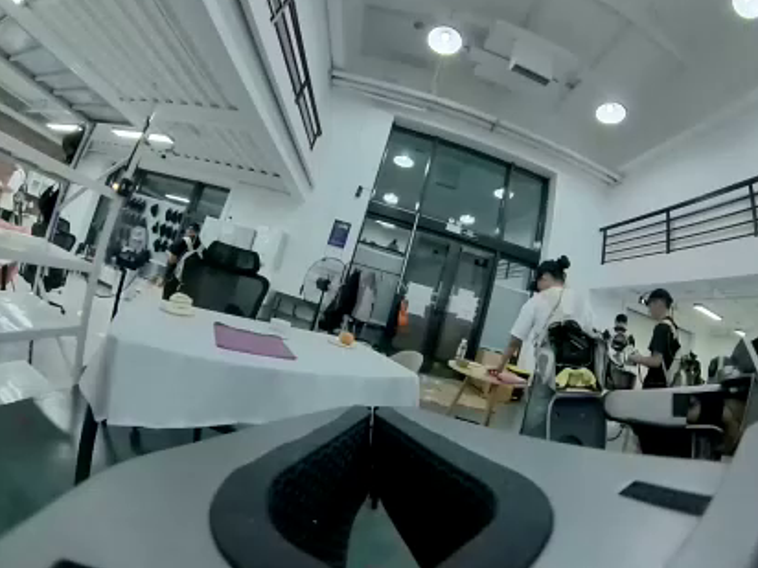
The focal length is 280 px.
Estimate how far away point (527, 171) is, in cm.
537.9
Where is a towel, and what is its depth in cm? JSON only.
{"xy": [256, 342], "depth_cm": 98.8}
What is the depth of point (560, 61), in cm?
340.4
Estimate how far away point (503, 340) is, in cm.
490.3
